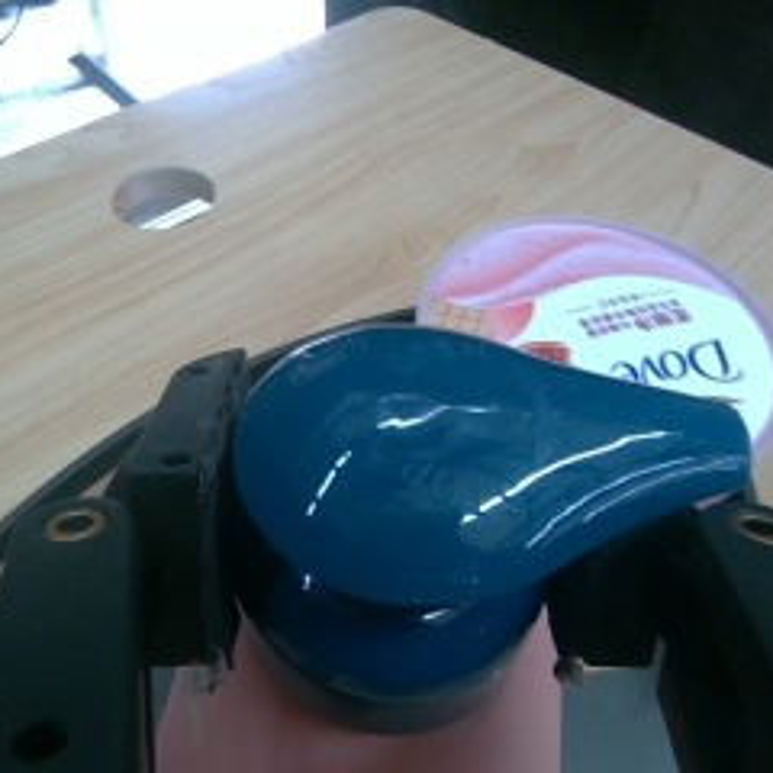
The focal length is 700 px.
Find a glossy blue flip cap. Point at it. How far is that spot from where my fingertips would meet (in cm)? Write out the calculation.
Where the fingertips would meet: at (372, 433), depth ≈ 11.4 cm
Glossy blue flip cap: at (446, 458), depth ≈ 7.6 cm
Forward = object depth − fingertip depth = 7.6 − 11.4 = -3.8 cm
Right of the fingertips ≈ 0.5 cm
Down from the fingertips ≈ 0.0 cm
Straight-line distance = √(forward² + right² + down²) = √((-3.8)² + 0.5² + 0.0²) = 3.8 cm
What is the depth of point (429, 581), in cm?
7.1
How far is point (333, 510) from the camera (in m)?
0.074
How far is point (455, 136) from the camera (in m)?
0.375
